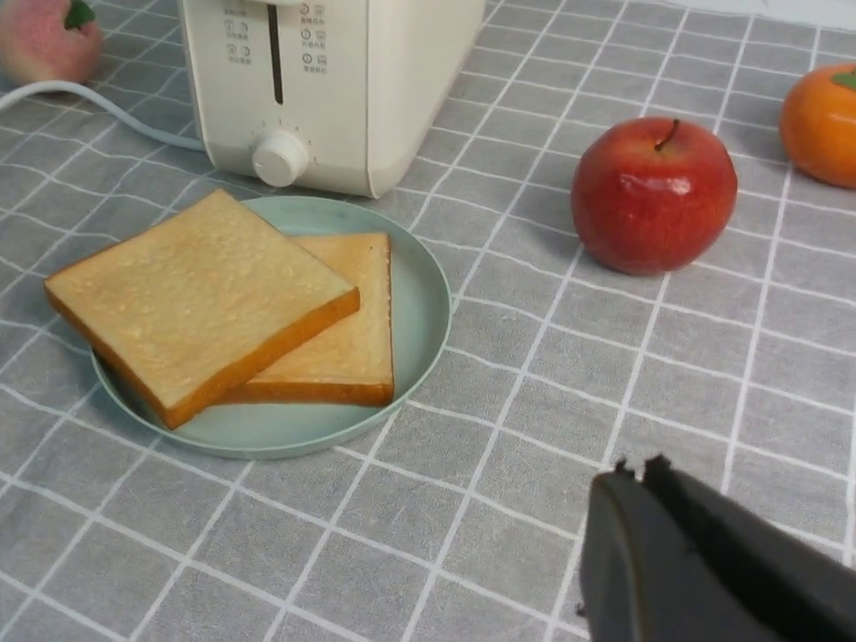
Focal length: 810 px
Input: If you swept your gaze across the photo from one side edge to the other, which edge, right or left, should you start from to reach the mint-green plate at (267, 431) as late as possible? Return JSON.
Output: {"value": "right"}
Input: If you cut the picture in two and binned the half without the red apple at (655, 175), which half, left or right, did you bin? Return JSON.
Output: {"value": "left"}
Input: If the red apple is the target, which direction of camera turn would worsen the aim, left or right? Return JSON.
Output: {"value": "left"}
